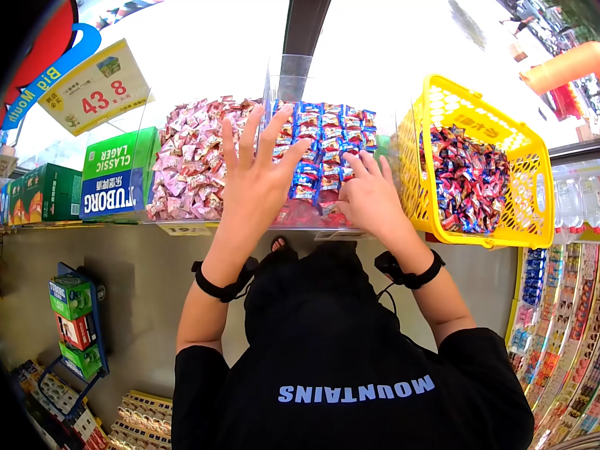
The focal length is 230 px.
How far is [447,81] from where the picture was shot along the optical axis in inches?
11.53

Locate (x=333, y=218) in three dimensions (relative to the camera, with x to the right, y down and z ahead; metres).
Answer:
(0.070, -0.014, 0.481)

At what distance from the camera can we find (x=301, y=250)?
1.543m

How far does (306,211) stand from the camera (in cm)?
48.5

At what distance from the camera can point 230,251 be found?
278 mm

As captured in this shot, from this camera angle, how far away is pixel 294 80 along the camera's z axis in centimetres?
43.8

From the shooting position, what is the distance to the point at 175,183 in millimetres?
399

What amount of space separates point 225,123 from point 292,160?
0.314 feet

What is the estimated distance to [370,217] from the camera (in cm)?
31.2

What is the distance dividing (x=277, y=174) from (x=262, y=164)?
0.022m

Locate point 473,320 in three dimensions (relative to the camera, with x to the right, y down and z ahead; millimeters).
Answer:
(290, 164, 283)

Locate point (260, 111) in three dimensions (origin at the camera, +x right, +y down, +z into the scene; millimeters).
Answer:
(-48, -129, 237)

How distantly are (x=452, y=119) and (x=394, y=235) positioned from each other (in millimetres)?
355

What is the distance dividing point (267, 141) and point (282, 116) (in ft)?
0.114

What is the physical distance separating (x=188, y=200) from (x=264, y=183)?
8.68 inches

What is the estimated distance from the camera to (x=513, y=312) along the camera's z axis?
5.782ft

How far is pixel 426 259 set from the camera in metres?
0.306
